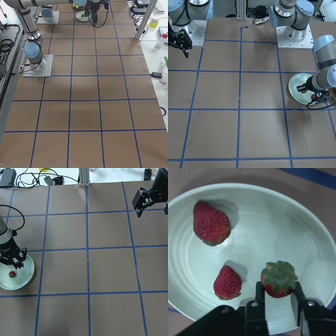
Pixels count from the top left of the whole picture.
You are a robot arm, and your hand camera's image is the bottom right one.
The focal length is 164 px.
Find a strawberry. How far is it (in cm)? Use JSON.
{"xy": [278, 282], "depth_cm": 12.9}
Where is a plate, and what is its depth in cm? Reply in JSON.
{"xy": [299, 237], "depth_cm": 15.7}
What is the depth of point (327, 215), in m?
0.155
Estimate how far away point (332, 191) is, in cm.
14.3
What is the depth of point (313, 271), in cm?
17.7
